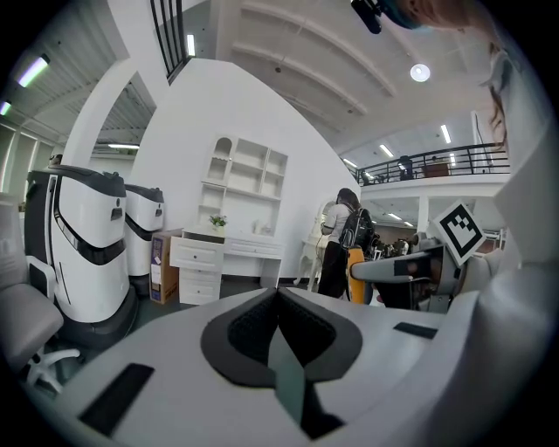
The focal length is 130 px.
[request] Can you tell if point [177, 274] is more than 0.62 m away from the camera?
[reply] Yep.
